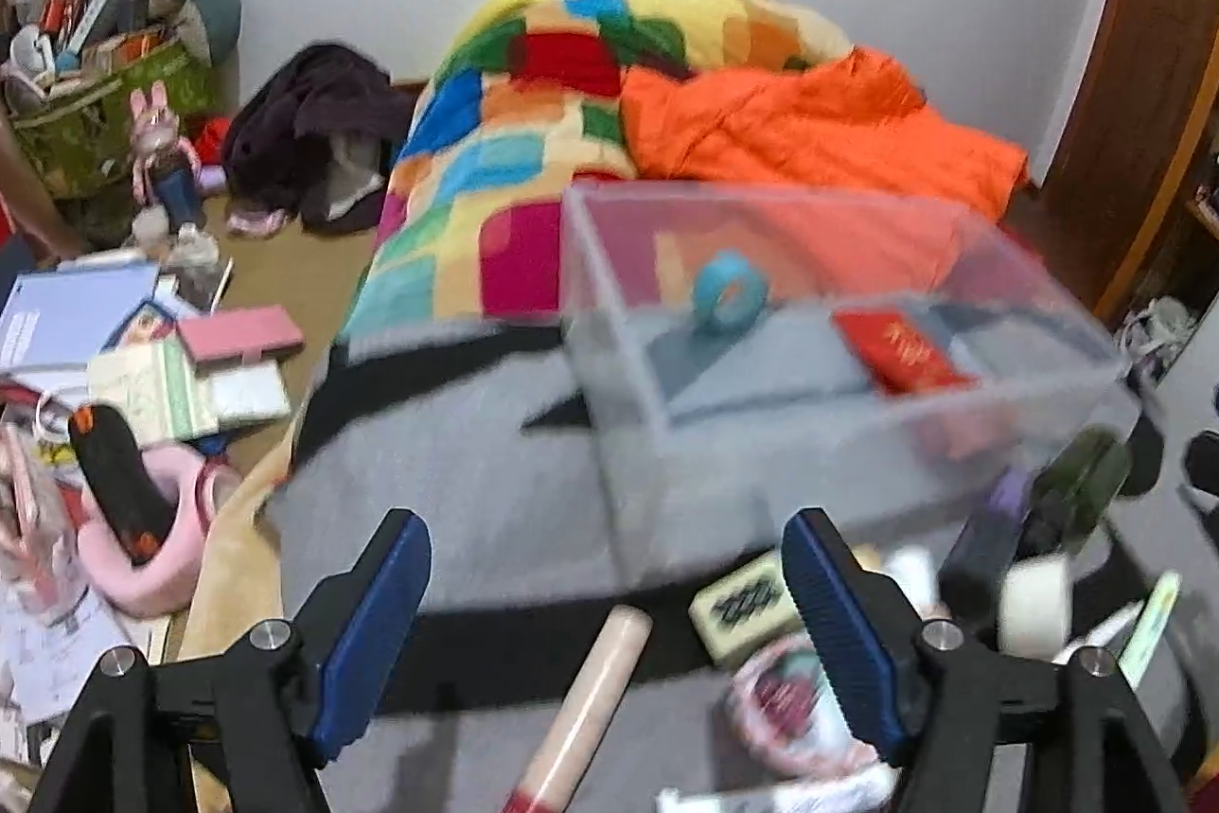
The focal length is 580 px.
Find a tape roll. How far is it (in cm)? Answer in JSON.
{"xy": [731, 291], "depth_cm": 29.3}
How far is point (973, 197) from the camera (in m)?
0.52
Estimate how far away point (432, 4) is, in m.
1.37
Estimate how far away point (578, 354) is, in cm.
26.8
